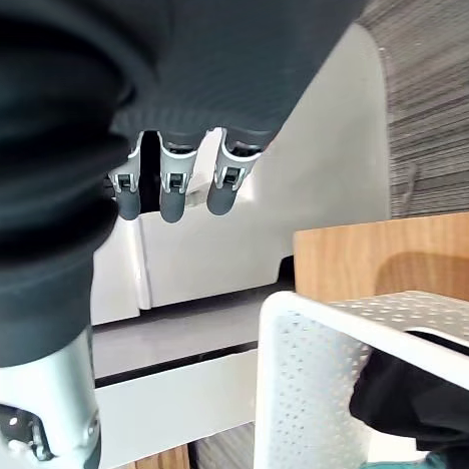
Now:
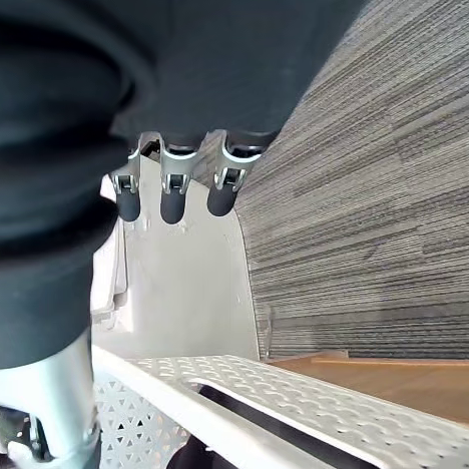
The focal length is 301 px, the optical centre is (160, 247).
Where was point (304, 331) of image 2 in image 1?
[460, 189]
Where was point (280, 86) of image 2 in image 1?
on the gripper
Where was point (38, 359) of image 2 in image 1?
on the gripper
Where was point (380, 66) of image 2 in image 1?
out of view
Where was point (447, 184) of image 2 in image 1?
out of view
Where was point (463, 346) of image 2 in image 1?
out of view
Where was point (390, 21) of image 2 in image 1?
out of view
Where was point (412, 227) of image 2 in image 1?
out of view
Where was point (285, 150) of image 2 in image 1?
out of view
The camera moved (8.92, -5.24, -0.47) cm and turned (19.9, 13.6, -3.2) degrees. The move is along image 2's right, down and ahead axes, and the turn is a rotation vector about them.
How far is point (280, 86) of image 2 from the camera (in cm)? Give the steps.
Match in image 1: it moves with the camera, so can't triangulate
Depth ~ 6.7 cm
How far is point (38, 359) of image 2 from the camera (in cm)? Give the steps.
Match in image 1: it moves with the camera, so can't triangulate
Depth ~ 6.4 cm
